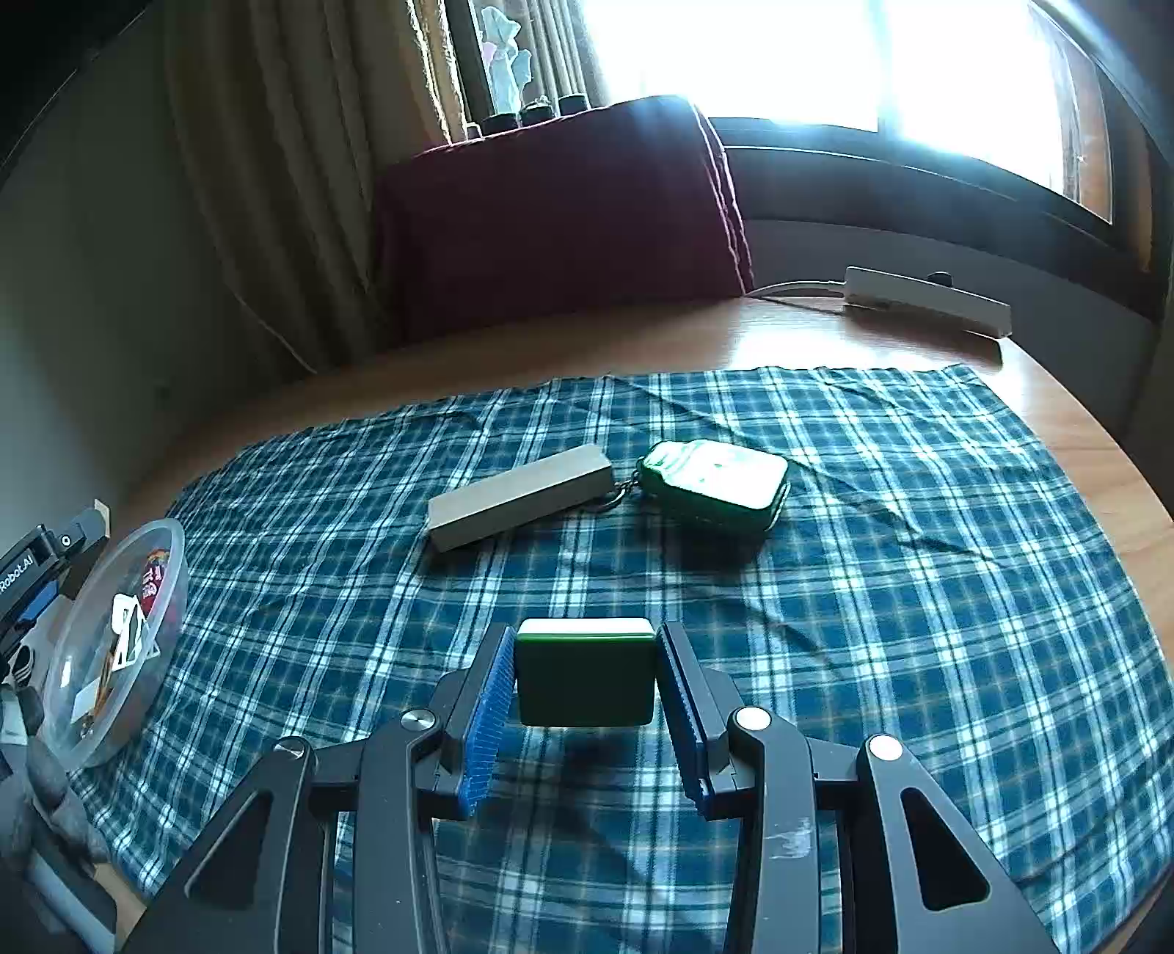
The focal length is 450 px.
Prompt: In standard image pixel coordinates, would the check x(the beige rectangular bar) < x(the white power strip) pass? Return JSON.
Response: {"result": "yes"}

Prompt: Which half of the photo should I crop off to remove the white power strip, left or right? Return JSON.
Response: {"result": "right"}

